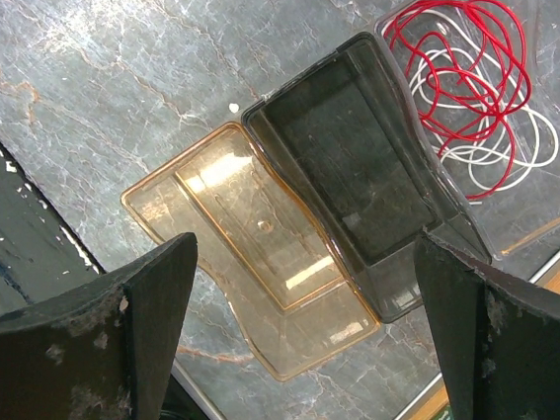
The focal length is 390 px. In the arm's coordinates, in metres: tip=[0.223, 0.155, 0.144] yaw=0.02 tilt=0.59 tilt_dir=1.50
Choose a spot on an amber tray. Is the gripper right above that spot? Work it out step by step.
Amber tray: pixel (247, 239)
Spot straight below the gripper: (295, 185)
Offset right in the image ≈ -0.036 m
Offset up in the image ≈ -0.056 m
Image right, in the arm's axes = (cos(yaw), sin(yaw)) = (cos(0.02), sin(0.02)) = (1.000, 0.020)
Image up, in the arm's axes = (-sin(yaw), cos(yaw)) = (-0.020, 1.000)
Move = offset right × image right + offset up × image up = -0.036 × (1.000, 0.020) + (-0.056) × (-0.020, 1.000) = (-0.035, -0.057) m
Goal = tip + move = (0.223, 0.155) + (-0.035, -0.057) = (0.188, 0.098) m
Distance to move = √((-0.035)² + (-0.057)²) = 0.067 m
Lined up (within 0.02 m)? 0.067 ≥ 0.02, so no
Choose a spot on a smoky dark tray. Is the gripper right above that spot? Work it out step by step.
Smoky dark tray: pixel (360, 169)
Spot straight below the gripper: (295, 185)
Offset right in the image ≈ 0.049 m
Offset up in the image ≈ -0.003 m
Image right, in the arm's axes = (cos(yaw), sin(yaw)) = (cos(0.02), sin(0.02)) = (1.000, 0.020)
Image up, in the arm's axes = (-sin(yaw), cos(yaw)) = (-0.020, 1.000)
Move = offset right × image right + offset up × image up = 0.049 × (1.000, 0.020) + (-0.003) × (-0.020, 1.000) = (0.049, -0.002) m
Goal = tip + move = (0.223, 0.155) + (0.049, -0.002) = (0.272, 0.153) m
Distance to move = √(0.049² + (-0.002)²) = 0.049 m
Lined up (within 0.02 m)? 0.049 ≥ 0.02, so no
